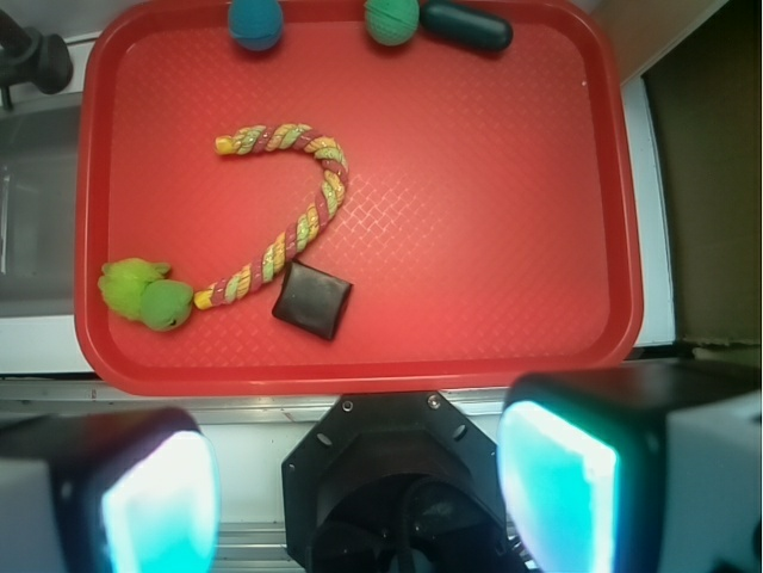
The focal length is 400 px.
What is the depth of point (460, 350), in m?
0.287
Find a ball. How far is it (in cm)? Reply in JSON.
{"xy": [392, 19], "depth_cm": 26.5}
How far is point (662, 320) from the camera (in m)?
0.296
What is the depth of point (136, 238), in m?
0.286
